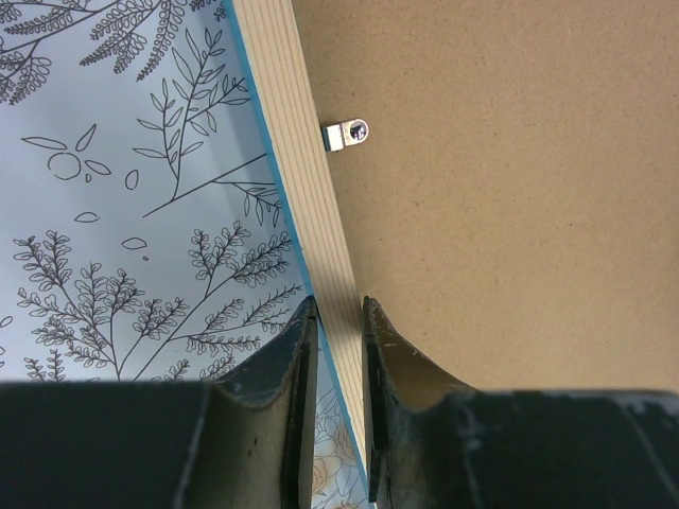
Please say distance from gripper finger tip until the small metal clip. I need it in inches. Answer: About 2.4 inches.
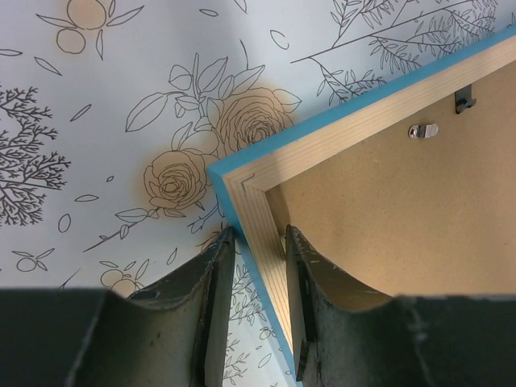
Please say distance from gripper finger tip until the metal clip at 418,131. I need it in inches. Answer: About 4.3 inches.
